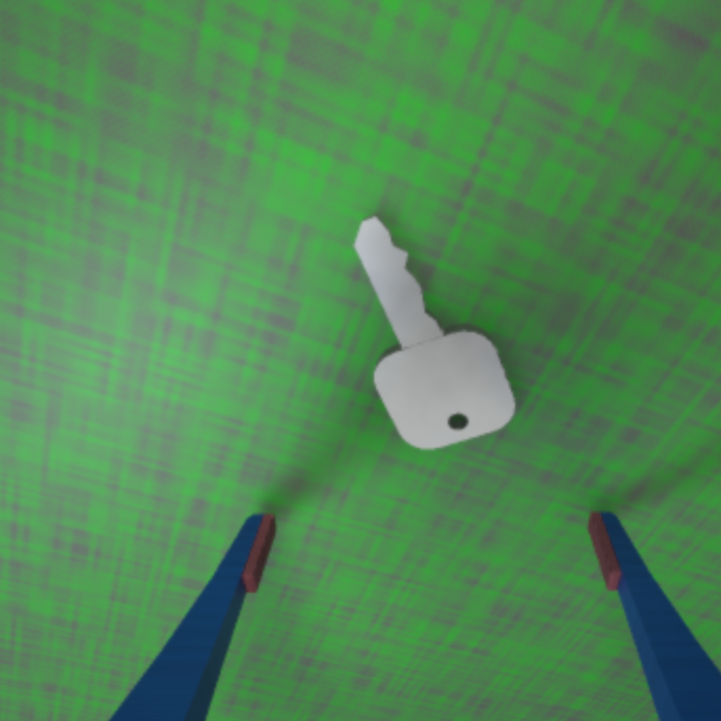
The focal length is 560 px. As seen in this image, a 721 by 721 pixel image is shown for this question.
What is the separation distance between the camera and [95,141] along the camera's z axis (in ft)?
0.29

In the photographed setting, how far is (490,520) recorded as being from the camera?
0.12 m

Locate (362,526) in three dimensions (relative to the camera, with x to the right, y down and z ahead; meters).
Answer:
(0.002, 0.036, 0.126)

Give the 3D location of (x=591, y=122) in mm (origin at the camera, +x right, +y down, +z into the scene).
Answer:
(35, -35, 79)

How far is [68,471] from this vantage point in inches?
4.95

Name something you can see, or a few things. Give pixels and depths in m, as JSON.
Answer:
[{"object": "key", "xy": [429, 356], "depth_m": 0.099}]

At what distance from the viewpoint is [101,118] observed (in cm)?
8.8

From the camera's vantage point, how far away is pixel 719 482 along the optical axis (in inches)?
4.32

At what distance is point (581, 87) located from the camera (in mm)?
77

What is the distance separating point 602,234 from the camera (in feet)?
0.28

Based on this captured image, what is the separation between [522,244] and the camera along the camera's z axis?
8.9cm
